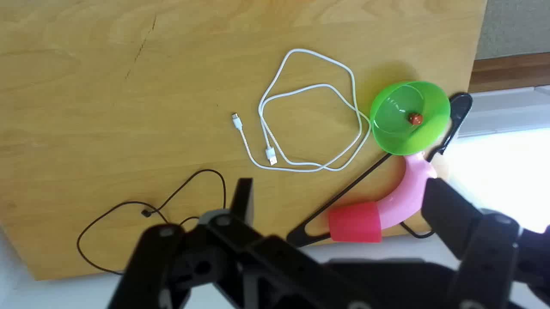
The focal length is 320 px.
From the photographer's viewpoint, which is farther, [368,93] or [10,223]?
[10,223]

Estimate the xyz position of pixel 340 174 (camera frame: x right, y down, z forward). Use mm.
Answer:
(114, 33, 568)

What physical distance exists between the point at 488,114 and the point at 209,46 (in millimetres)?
1078

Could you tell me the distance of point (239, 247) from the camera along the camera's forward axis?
0.096 meters

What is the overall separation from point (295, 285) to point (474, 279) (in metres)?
0.043

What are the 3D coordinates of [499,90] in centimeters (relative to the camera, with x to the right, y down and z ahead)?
(86.7, -25.7, 123.1)

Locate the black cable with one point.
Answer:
[137,202]

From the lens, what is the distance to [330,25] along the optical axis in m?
0.443

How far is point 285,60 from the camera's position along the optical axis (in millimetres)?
459

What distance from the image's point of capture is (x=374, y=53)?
0.468 m

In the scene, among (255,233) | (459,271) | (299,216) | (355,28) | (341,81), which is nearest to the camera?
(459,271)

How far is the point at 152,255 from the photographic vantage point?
9.5cm

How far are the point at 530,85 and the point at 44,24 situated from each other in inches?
59.40

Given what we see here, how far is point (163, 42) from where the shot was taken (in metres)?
0.433

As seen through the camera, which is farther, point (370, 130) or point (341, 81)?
point (370, 130)

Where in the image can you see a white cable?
(301, 171)

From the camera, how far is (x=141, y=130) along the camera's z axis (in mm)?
490

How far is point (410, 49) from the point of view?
0.470 m

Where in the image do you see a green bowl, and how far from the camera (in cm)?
(395, 116), 52.3 cm

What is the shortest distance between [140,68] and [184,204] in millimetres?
245
